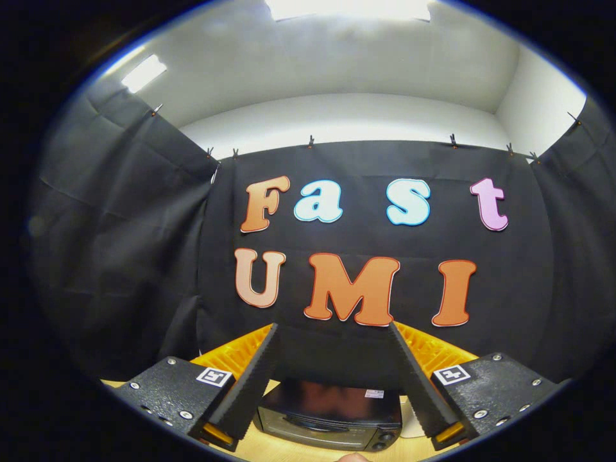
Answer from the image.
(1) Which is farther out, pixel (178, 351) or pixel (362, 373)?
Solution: pixel (178, 351)
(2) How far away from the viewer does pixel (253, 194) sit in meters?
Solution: 1.056
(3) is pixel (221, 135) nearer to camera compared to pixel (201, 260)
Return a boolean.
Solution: false
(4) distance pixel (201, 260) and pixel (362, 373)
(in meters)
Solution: 0.988
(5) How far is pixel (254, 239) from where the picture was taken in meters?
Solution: 0.957
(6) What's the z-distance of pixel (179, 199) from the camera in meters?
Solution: 0.994
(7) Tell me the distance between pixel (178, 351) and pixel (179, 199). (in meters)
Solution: 0.933
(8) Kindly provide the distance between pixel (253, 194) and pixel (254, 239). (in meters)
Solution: 0.281
